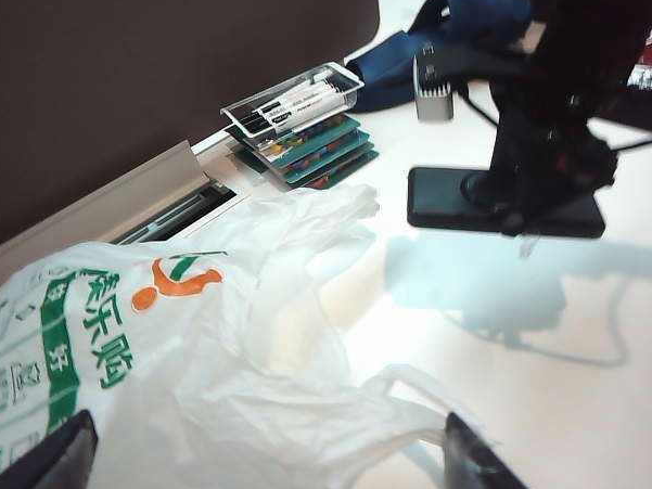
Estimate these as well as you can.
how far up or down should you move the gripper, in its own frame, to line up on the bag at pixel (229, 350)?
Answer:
down 94 mm
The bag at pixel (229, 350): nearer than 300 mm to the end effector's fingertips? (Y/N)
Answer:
Y
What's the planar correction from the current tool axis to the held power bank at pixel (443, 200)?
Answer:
right 106 mm; down 83 mm
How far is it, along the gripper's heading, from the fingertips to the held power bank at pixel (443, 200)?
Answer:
282 mm
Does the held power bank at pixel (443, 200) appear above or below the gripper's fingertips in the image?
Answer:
above
